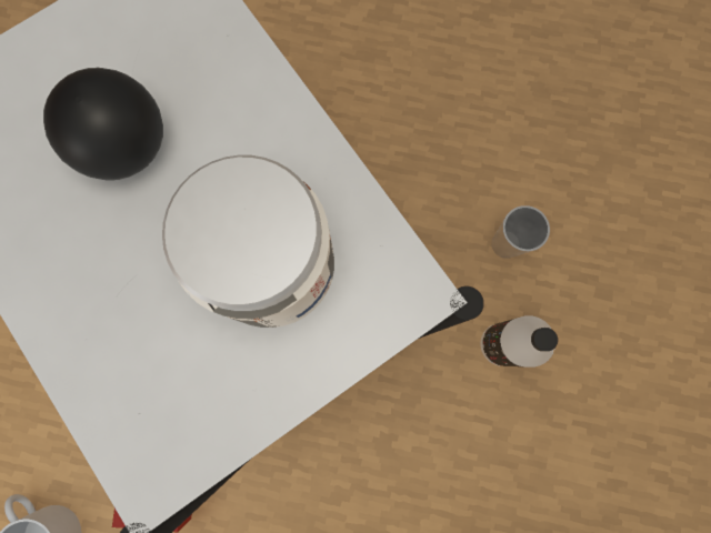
What's the camera's distance to the jar @ 249,241? [centimetres] Just the number.
Answer: 25.6
What's the camera's distance to the mug @ 43,516? [centimetres] Just the number.
Answer: 78.6
What's the camera's distance to the ball @ 102,123? [centimetres] Just the number.
Answer: 30.4
What's the camera's distance to pixel 398,213? [centimetres] Just the number.
Answer: 35.9
What's the camera's distance to the cup @ 521,232? [centimetres] Just the number.
Answer: 88.9
What's the camera's distance to pixel 503,362? [centimetres] Just the number.
Answer: 80.1
What is the depth value of pixel 511,252? [centimetres] Just the number.
Answer: 83.9
Seen from the camera, which is farther off, pixel 326,393 or pixel 61,519?
Answer: pixel 61,519
